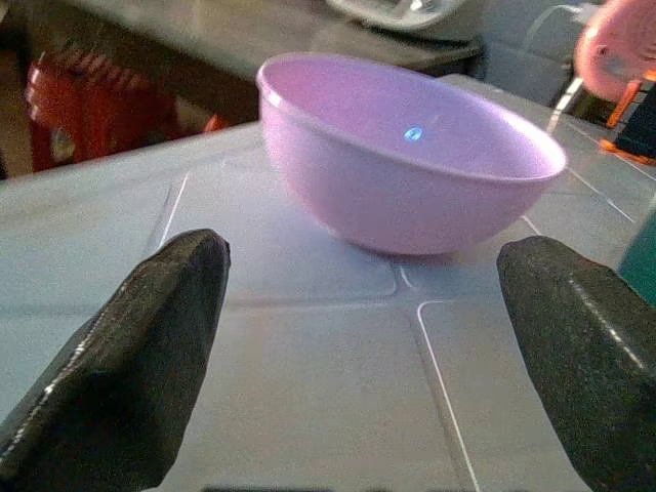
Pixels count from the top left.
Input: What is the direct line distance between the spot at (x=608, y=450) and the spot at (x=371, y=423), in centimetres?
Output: Approximately 8.0 centimetres.
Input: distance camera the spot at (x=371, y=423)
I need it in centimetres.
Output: Approximately 13.3 centimetres.
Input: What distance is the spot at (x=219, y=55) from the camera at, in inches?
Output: Approximately 19.4 inches.
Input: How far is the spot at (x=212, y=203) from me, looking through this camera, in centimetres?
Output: Approximately 21.4 centimetres.
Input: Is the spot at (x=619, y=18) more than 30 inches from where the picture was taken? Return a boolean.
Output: False
